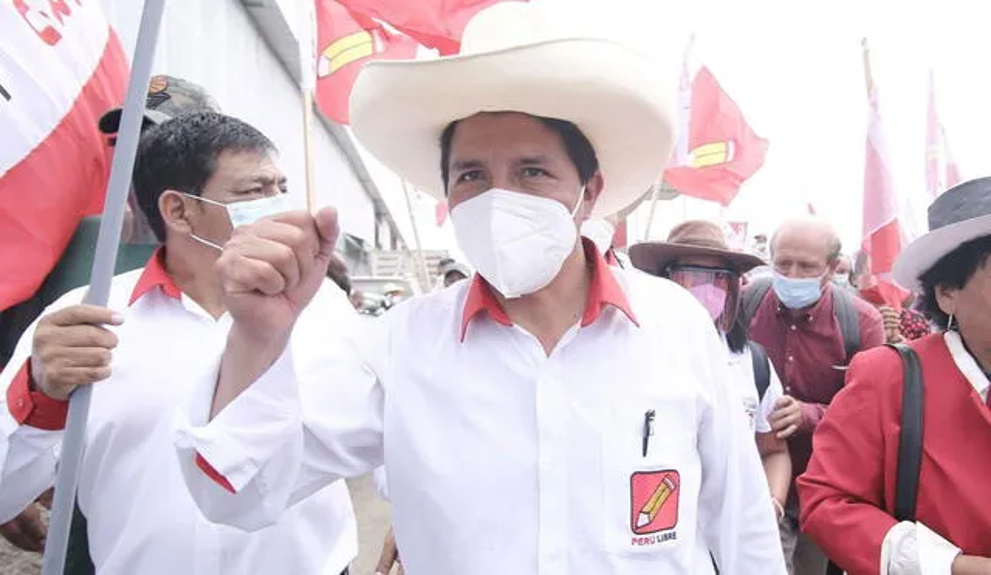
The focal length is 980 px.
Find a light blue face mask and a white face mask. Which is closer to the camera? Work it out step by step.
Light blue face mask: pixel (246, 211), depth ≈ 140.1 cm
White face mask: pixel (516, 239), depth ≈ 118.4 cm
Comparison: 118.4 < 140.1
Closer: white face mask
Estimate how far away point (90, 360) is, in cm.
106.7
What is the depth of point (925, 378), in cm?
140.0
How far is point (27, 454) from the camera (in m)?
1.21
